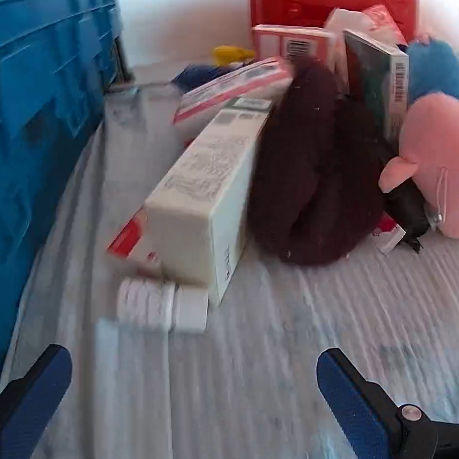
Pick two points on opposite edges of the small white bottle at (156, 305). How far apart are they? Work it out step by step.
Physical size ≈ 5.4 cm
Edge pixels: (117, 300), (206, 312)
Size in pixels = √((206 − 117)² + (312 − 300)²) = 90 px
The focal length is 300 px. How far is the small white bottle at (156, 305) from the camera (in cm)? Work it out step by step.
Distance = focal length × physical size / size in pixels = 300 × 5.4 / 90 = 18.0 cm
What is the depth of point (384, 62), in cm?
16.3
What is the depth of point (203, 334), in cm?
18.2
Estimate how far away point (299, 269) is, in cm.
19.8
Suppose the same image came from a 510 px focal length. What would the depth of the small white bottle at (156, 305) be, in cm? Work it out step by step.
Distance = focal length × physical size / size in pixels = 510 × 5.4 / 90 = 30.6 cm
